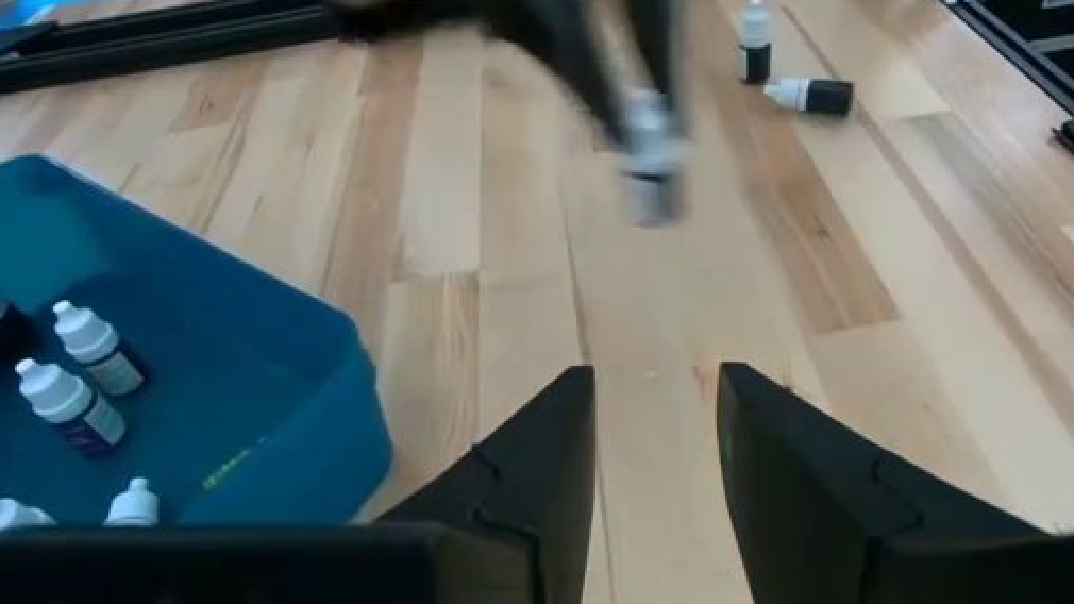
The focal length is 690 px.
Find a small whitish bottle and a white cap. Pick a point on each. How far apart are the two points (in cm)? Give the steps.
Small whitish bottle: at (94, 345), depth ≈ 28.5 cm
White cap: at (56, 392), depth ≈ 26.0 cm
Gap in the image plane ≈ 1.6 cm
Depth gap = 28.5 − 26.0 = 2.5 cm
Distance = √(gap in the image plane² + depth gap²) = √(1.6² + 2.5²) = 3.0 cm
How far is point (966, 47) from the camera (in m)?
0.426
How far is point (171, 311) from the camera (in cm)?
33.8
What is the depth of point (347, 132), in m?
0.439
